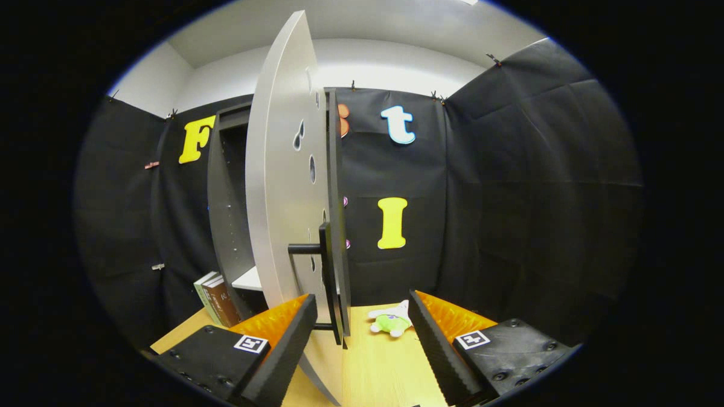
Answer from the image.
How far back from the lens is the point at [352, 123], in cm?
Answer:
109.5 centimetres.
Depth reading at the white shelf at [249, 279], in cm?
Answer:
54.6 centimetres.
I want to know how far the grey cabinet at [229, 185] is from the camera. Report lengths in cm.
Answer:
57.0 centimetres.
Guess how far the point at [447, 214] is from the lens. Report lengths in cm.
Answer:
121.5 centimetres.
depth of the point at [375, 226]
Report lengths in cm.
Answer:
114.7 centimetres.
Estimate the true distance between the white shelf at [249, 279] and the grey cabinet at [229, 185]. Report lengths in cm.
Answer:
37.4 centimetres.
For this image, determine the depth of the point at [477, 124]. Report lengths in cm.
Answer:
94.1 centimetres.
